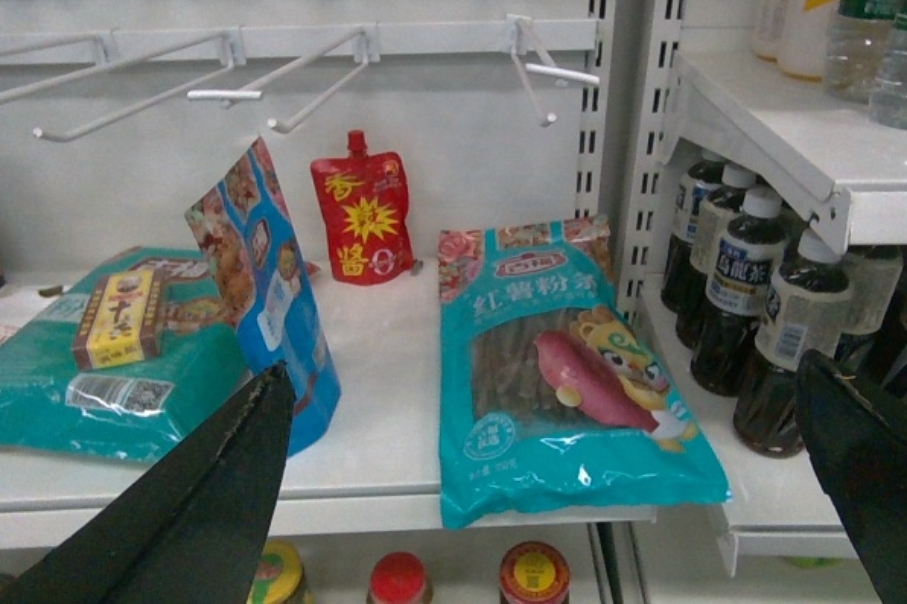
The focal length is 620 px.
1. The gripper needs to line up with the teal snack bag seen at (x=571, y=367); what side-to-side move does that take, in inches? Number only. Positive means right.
2.6
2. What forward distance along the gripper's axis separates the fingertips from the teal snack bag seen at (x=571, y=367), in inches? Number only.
12.3
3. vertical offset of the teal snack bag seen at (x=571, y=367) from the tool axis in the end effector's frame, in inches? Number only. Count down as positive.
10.6
